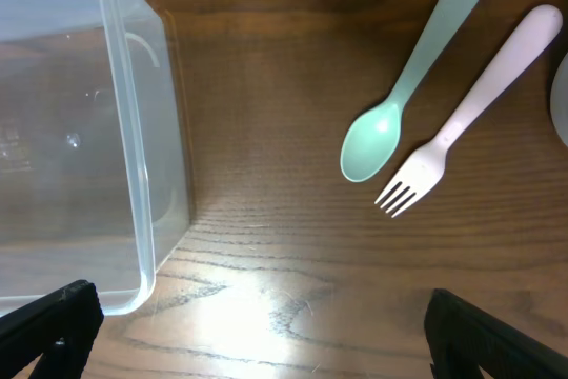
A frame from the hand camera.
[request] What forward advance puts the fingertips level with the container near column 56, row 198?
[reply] 6.7 inches ahead.
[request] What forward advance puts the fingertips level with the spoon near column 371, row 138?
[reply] 6.0 inches ahead.
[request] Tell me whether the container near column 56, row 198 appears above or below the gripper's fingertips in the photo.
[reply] The container near column 56, row 198 appears above the gripper's fingertips in the photo.
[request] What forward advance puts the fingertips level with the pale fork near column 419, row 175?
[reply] 5.5 inches ahead.
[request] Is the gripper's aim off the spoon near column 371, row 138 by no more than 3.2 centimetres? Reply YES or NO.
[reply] NO
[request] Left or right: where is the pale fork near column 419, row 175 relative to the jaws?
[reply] The pale fork near column 419, row 175? right.
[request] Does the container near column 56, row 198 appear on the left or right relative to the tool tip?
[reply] Left, as far as I can tell.
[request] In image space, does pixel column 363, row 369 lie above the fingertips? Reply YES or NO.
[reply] NO.
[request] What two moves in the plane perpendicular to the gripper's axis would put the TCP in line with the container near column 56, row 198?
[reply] The gripper should go 6.4 inches left and 1.9 inches down.
